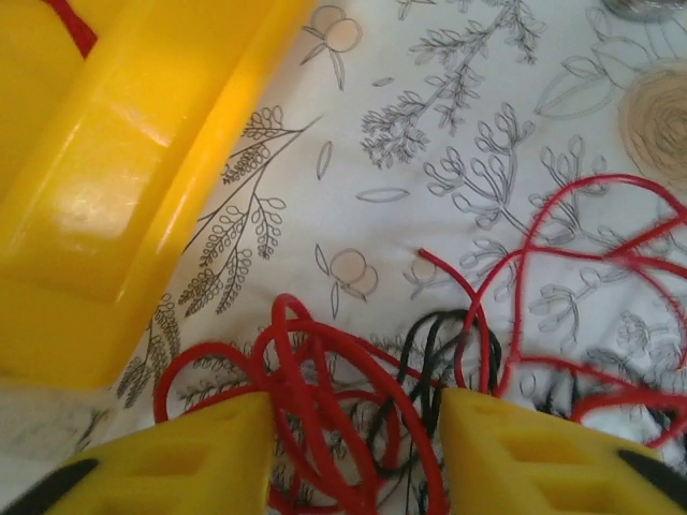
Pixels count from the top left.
### What's the distance to point (173, 245) from the camera position in cm?
7.6

### Is it the case that point (175, 108) is closer to the camera than point (111, 429)?
yes

### What distance is point (344, 238) from the camera at in cm?
11.2

### Give the depth of point (529, 146) relative to the camera. Measure in cm.
11.9

